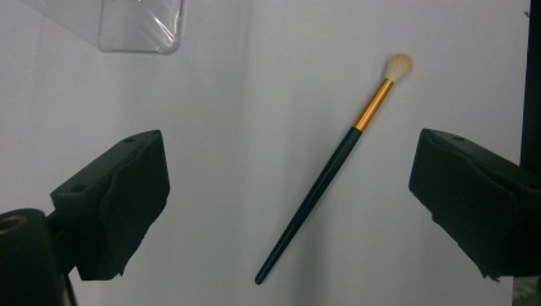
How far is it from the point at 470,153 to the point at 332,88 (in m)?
0.113

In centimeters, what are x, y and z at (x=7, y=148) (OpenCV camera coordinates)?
(-18.8, -0.3, 19.6)

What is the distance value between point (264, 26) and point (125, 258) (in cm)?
16.2

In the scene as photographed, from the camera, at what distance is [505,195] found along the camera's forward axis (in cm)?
6.0

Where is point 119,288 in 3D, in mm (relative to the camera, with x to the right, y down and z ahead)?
(-100, 90, 182)

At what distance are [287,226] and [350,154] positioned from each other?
0.059 metres

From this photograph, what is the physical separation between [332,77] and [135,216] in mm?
143

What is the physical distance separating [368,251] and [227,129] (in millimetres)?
116

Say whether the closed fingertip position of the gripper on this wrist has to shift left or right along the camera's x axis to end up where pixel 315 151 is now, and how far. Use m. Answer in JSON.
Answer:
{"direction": "right", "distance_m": 0.024}

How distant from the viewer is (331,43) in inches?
7.00

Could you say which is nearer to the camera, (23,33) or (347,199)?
(347,199)

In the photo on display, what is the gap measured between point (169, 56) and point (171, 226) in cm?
11.4

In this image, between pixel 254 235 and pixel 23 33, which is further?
pixel 23 33

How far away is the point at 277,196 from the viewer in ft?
0.575

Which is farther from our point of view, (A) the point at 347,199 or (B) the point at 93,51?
(B) the point at 93,51

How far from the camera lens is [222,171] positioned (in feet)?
0.590

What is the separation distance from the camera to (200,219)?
0.179m

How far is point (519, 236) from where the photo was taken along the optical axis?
0.060 metres

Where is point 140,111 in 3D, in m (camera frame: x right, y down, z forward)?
(-0.088, -0.028, 0.188)

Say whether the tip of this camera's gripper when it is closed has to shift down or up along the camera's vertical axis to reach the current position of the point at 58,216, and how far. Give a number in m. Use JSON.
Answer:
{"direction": "down", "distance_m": 0.018}

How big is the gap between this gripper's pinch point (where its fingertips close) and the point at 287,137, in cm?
7.0

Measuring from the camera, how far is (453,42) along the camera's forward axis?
0.560ft

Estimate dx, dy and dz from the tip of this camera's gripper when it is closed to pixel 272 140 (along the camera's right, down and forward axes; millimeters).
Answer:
(-4, -3, 70)

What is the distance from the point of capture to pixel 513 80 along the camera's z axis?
0.166 meters

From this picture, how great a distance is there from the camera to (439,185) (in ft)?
0.264
